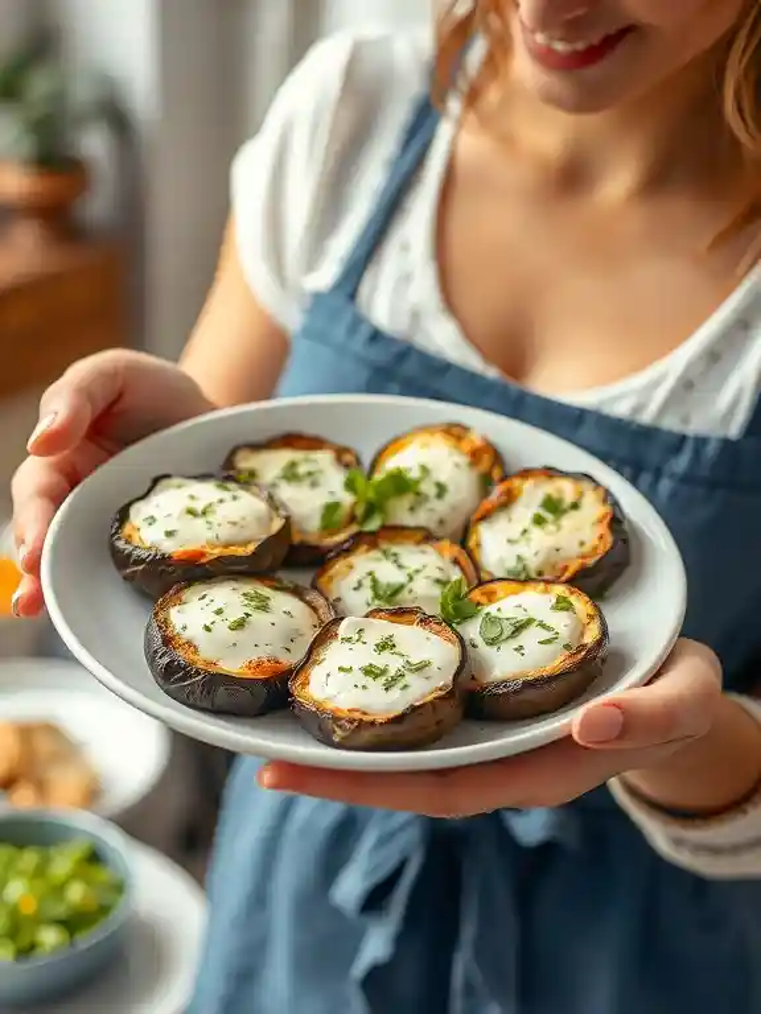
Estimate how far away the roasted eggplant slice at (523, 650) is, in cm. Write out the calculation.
Opposite edges: (456, 627), (607, 628)
Physical size ≈ 8.7 cm
Size in the image = √((607 - 456)² + (628 - 627)²) = 151 px
Focal length ≈ 1260 px
Distance from the camera = focal length · physical size / size in the image = 1260 · 8.7 / 151 = 72.6 cm
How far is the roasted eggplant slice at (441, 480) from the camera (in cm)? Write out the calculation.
Opposite edges: (369, 473), (503, 473)
Physical size ≈ 9.1 cm
Size in the image = 503 - 369 = 134 px
Distance from the camera = focal length · physical size / size in the image = 1260 · 9.1 / 134 = 85.6 cm
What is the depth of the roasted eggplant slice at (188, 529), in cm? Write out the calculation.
Opposite edges: (110, 554), (285, 514)
Physical size ≈ 11.2 cm
Size in the image = √((285 - 110)² + (554 - 514)²) = 180 px
Distance from the camera = focal length · physical size / size in the image = 1260 · 11.2 / 180 = 78.4 cm
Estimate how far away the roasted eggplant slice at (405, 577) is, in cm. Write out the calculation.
Opposite edges: (314, 580), (477, 577)
Physical size ≈ 10.3 cm
Size in the image = √((477 - 314)² + (580 - 577)²) = 163 px
Distance from the camera = focal length · physical size / size in the image = 1260 · 10.3 / 163 = 79.6 cm
